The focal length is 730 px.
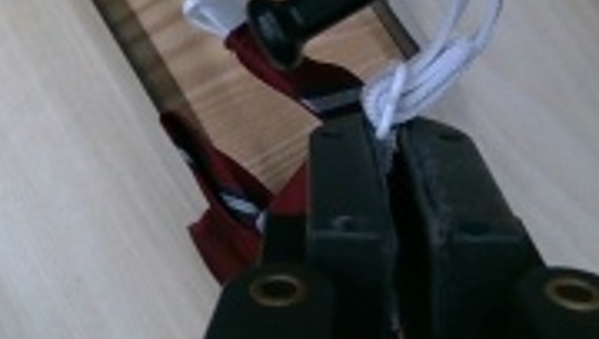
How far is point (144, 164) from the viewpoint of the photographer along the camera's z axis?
30.6cm

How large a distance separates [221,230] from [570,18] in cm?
17.4

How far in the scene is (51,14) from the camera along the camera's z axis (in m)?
0.31

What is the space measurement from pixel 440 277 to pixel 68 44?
0.27m

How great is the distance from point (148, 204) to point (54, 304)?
55 millimetres

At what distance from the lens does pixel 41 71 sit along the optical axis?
1.018ft

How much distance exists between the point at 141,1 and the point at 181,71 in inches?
1.37

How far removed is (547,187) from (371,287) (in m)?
0.24

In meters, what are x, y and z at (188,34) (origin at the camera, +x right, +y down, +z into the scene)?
(-0.046, -0.057, 0.300)

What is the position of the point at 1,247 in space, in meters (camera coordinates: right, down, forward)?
(-0.123, 0.032, 0.305)

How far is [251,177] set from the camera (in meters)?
0.29

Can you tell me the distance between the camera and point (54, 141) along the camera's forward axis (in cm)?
30.8

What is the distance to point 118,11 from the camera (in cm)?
30.2

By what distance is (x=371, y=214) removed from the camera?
80 mm

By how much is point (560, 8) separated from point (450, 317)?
0.869ft

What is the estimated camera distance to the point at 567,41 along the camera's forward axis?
30.5cm

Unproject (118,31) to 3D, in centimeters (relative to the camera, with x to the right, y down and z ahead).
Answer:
(-7.6, -5.8, 30.2)

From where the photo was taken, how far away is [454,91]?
1.000 ft

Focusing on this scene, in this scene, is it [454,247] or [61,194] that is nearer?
[454,247]
